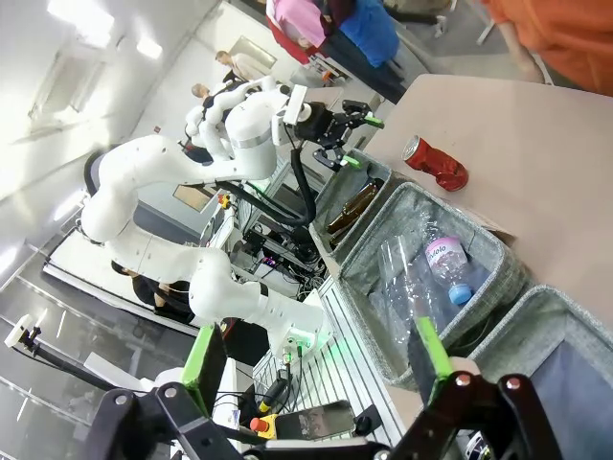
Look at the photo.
Please tell me the depth of the spot at x=88, y=28 as seen from the camera. Use meters. Return JSON. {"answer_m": 1.97}
Does the spot at x=41, y=249 appear closer to the camera than the spot at x=30, y=133 in this picture? Return JSON. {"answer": false}
What distance is the spot at x=517, y=188 from the camera at in meters? Return JSON. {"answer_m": 0.48}
